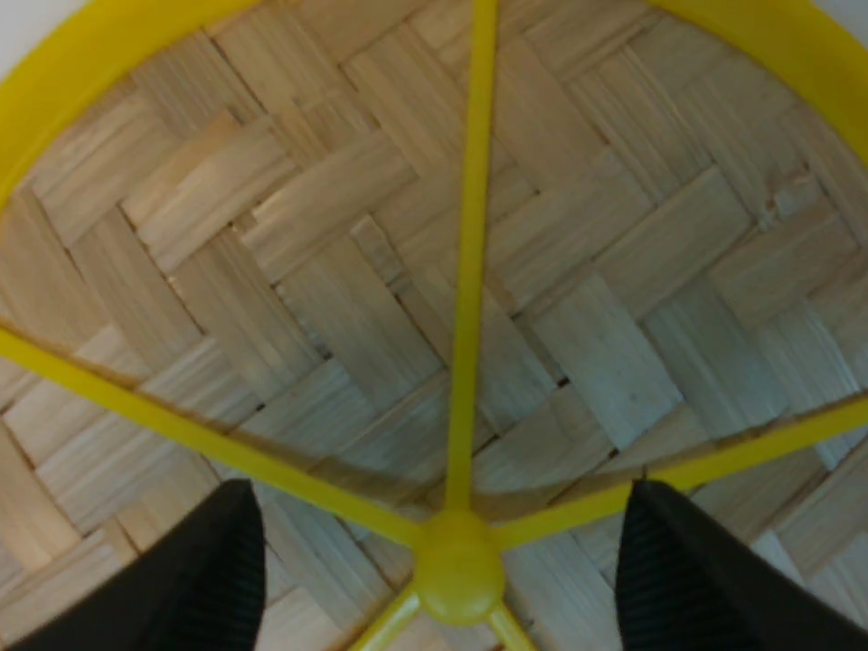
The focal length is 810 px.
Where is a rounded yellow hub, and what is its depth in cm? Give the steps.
Pixel: (460, 577)
Opposite edges: (415, 568), (503, 568)
Apparent size = 503 - 415 = 88 px
Physical size ≈ 1.4 cm
Distance = focal length · physical size / apparent size = 810 · 1.4 / 88 = 12.9 cm
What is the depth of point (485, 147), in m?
0.142
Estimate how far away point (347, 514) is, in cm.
13.7
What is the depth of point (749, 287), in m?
0.145
